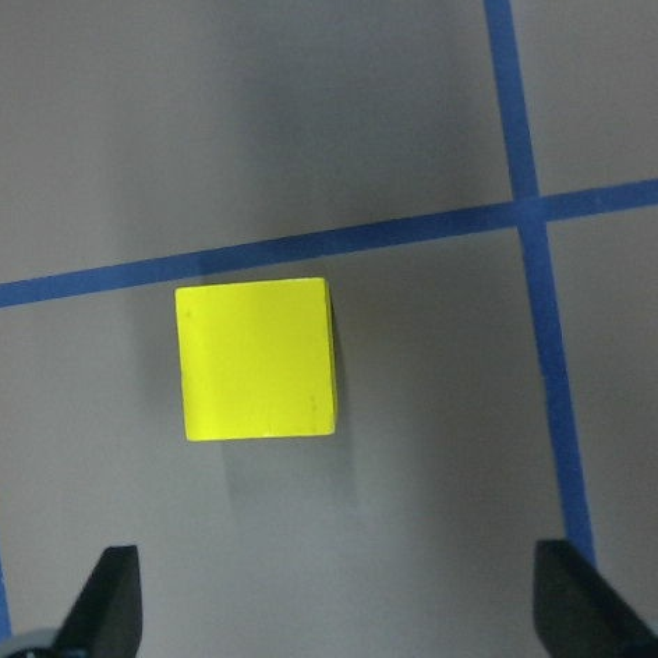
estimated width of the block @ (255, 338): 1.9 in
